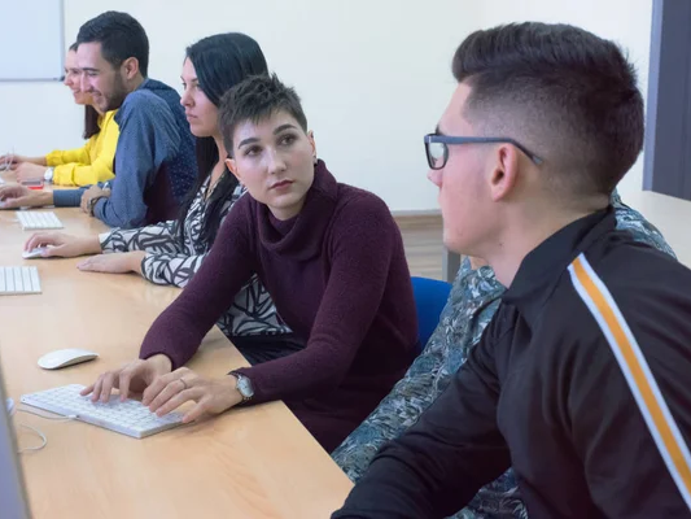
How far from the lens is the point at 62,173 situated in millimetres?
3619

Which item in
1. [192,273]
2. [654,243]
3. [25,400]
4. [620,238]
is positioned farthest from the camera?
[192,273]

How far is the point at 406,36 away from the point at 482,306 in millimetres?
4851

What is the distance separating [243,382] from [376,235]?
427 mm

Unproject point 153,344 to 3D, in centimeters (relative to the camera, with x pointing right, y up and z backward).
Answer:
(-34, -15, -159)

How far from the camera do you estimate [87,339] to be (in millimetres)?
1738

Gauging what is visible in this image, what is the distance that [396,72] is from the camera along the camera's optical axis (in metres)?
6.00

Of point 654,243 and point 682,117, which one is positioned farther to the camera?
point 682,117

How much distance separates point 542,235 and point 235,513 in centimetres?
48

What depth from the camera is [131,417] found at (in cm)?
133

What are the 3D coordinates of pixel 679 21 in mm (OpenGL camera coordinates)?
(1559, 1109, -4183)

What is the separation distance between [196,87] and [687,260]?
4.23 feet

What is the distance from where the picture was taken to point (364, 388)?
1.78 metres

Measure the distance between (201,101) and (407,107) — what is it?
3.91m

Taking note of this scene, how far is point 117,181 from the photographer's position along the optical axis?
9.40ft

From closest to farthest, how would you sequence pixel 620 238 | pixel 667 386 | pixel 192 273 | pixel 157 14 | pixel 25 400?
pixel 667 386 < pixel 620 238 < pixel 25 400 < pixel 192 273 < pixel 157 14

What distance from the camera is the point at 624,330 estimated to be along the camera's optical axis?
0.77 meters

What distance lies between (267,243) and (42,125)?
13.1 ft

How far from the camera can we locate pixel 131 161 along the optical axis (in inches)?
112

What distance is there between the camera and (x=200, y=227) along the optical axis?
228 cm

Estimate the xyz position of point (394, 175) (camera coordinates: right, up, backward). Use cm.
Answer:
(34, 57, -613)

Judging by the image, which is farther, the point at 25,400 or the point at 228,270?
the point at 228,270

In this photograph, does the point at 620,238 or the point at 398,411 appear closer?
the point at 620,238
